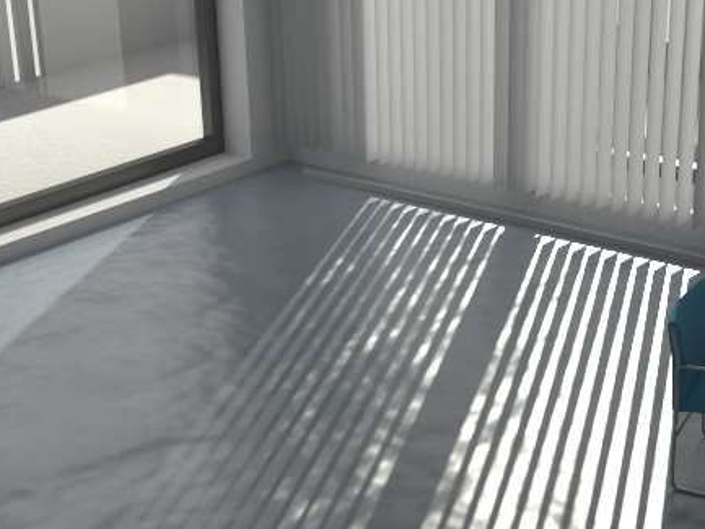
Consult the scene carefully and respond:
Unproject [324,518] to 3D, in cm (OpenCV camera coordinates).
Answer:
(-11, 100, 568)

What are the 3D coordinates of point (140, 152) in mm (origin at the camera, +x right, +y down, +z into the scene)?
(-1422, -759, 9655)

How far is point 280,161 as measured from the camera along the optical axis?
10251mm

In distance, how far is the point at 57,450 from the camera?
6253mm

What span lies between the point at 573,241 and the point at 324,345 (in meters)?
1.98

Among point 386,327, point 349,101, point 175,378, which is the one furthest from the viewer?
point 349,101

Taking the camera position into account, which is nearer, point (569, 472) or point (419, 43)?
point (569, 472)

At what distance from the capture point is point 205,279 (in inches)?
321

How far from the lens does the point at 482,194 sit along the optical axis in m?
9.26

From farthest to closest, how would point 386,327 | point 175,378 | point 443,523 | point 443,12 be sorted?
point 443,12, point 386,327, point 175,378, point 443,523

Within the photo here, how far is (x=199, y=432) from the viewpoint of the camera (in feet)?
21.0

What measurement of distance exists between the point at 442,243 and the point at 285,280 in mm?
1035

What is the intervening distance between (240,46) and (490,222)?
2175 mm

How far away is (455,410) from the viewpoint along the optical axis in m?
6.54

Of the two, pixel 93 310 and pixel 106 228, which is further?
pixel 106 228

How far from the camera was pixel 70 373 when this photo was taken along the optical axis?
7.00m

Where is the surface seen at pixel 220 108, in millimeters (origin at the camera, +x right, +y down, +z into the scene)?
(-918, -1087, 10041)

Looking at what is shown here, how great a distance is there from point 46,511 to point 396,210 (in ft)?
13.0

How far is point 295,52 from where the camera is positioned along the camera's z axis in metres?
9.73

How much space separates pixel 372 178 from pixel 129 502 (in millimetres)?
4411

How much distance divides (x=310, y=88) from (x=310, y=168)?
0.60m

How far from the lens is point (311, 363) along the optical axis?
23.1 feet

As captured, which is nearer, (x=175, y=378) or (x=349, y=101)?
(x=175, y=378)
